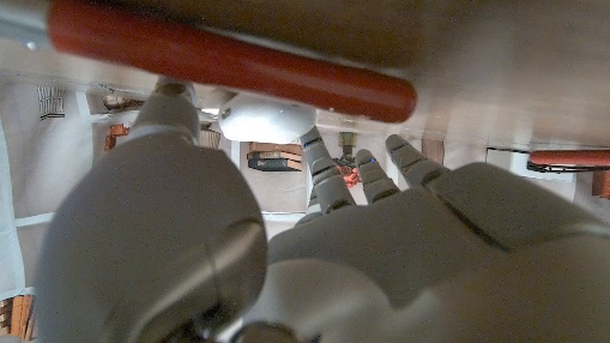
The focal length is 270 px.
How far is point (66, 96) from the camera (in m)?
0.58
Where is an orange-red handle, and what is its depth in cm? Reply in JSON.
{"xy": [224, 60], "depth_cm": 5.9}
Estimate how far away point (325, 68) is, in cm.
6.6
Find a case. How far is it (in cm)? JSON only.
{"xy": [265, 120], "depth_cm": 14.0}
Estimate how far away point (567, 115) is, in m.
0.12
